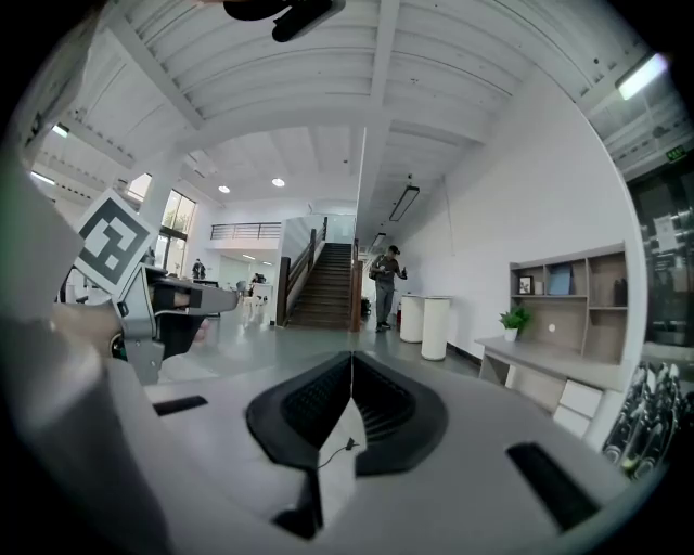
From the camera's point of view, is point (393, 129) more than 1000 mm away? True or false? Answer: true
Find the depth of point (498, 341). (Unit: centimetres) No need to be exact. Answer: Relative to the camera, point (498, 341) sits at a depth of 87 cm.
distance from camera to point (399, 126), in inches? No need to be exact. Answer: The estimated depth of point (399, 126) from the camera is 55 in.
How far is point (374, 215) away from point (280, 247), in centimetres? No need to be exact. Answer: Point (374, 215) and point (280, 247) are 220 cm apart.
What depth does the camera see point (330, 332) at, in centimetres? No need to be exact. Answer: Point (330, 332) is at a depth of 266 cm.
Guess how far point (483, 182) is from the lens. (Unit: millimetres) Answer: The distance between the lens and point (483, 182) is 1347 mm.
